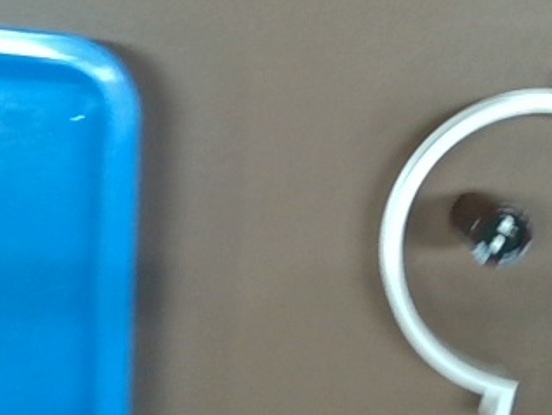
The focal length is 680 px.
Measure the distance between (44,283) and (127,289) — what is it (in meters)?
0.059

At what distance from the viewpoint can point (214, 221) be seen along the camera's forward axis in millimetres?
364

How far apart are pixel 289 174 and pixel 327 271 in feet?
0.189

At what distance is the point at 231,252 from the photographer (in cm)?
36.7

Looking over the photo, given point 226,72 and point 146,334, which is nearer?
point 226,72

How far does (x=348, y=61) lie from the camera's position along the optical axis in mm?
347

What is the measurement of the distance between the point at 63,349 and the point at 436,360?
0.206 metres

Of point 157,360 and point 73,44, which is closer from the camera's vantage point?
point 73,44

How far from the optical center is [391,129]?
0.354 metres

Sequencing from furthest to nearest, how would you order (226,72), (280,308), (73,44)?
(280,308)
(226,72)
(73,44)

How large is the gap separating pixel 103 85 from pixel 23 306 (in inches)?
5.33

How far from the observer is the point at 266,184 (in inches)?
14.17

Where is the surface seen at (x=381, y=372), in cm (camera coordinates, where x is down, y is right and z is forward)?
(9.4, 6.0, 38.0)

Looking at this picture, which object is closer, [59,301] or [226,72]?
[226,72]

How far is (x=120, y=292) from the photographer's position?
1.130 ft

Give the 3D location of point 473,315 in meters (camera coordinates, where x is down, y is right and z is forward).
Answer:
(0.061, 0.111, 0.372)

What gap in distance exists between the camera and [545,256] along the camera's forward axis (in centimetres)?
36.5

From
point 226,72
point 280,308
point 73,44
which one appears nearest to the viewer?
point 73,44

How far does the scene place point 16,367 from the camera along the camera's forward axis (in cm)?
38.2

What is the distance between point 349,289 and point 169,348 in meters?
0.106

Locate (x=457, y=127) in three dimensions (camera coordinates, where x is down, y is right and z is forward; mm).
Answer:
(-40, 92, 337)

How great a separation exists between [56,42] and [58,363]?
0.576 ft

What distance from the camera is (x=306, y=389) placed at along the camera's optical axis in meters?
0.382
